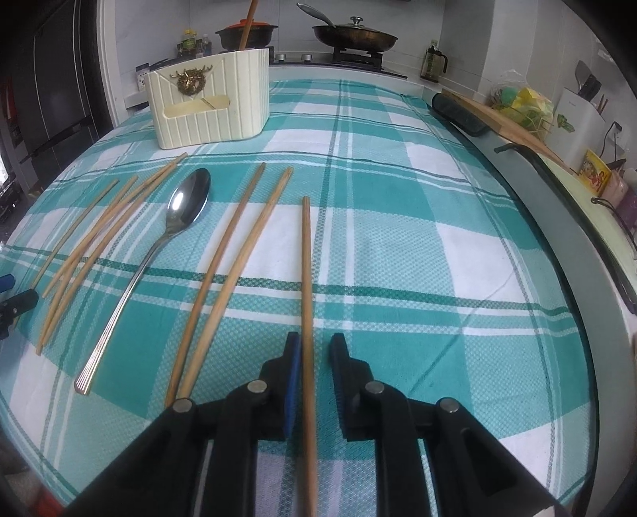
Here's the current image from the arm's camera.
distance from the surface at [239, 157] to the surface at [172, 145] (inches): 4.8
distance from camera to the surface at [314, 68] (inches): 19.7
the surface at [239, 157] vs the surface at [390, 132] farther: surface at [390, 132]
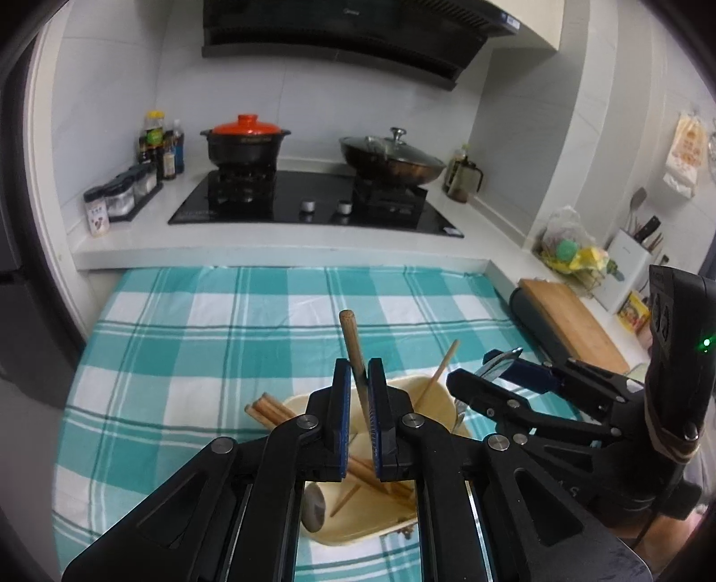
distance from the surface at [193, 297] to the surface at [245, 376] (inches): 7.4
distance from camera to the surface at [193, 297] (inches): 16.6
the surface at [165, 281] vs the surface at [501, 393] farther: surface at [165, 281]
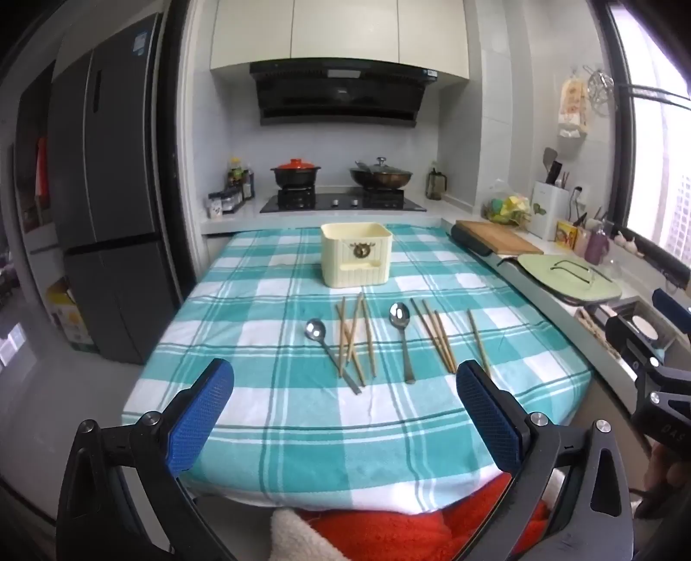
distance from the surface at [197, 226] to the surface at [149, 102] (inches): 21.1
distance from camera to the surface at [214, 104] (inches): 34.6
the surface at [344, 346] vs the surface at [197, 226] farther: surface at [197, 226]
